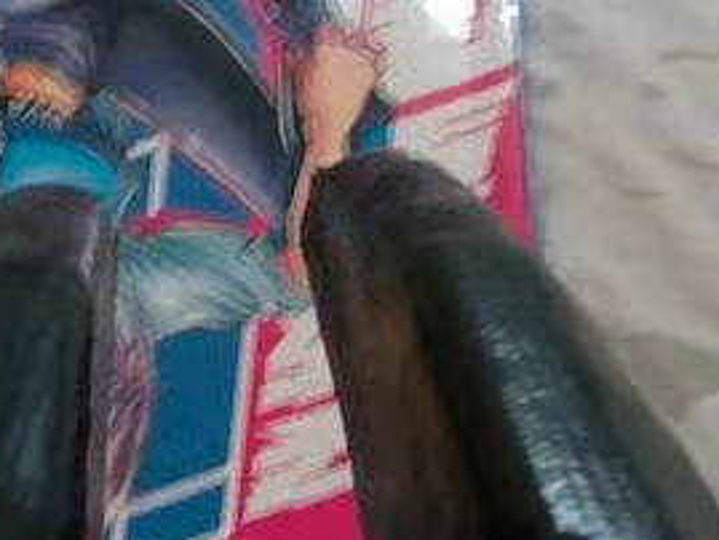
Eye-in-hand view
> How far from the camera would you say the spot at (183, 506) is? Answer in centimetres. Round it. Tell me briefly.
About 17cm from the camera.
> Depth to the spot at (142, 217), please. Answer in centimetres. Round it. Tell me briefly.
Roughly 20cm from the viewpoint.
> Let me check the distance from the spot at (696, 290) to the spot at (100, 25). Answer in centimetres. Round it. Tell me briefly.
Looks like 13cm.
